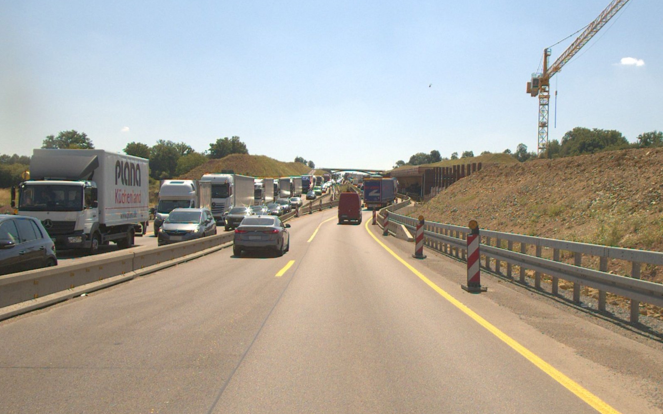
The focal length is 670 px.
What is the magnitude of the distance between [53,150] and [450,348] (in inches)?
818

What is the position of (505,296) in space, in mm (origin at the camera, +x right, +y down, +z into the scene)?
(3606, 1761, 13797)

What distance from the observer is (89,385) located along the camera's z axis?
6.20 meters

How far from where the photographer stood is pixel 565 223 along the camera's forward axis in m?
29.5

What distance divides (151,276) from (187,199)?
22893 millimetres

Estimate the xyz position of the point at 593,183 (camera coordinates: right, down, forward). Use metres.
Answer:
(13.37, -1.15, 33.80)

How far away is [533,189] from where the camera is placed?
139ft

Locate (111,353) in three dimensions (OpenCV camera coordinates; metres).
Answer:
(-2.48, 1.58, 7.66)

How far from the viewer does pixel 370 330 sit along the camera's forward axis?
9186 mm

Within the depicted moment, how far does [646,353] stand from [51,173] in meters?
21.0

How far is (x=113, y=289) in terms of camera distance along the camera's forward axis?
1413cm

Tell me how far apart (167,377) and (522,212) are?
3389cm

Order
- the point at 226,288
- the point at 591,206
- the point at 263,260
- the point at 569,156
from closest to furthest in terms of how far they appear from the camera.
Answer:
1. the point at 226,288
2. the point at 263,260
3. the point at 591,206
4. the point at 569,156

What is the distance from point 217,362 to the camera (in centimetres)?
732

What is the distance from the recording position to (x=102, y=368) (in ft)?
22.6

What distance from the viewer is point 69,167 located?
24053 mm

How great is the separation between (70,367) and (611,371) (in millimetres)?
5648

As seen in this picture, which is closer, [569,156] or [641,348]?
[641,348]

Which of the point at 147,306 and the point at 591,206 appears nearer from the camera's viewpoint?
the point at 147,306

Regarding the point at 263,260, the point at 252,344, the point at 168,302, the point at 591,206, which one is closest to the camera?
the point at 252,344

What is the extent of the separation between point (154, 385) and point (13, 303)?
16.5 ft

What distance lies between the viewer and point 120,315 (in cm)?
1053

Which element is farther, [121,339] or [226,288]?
[226,288]
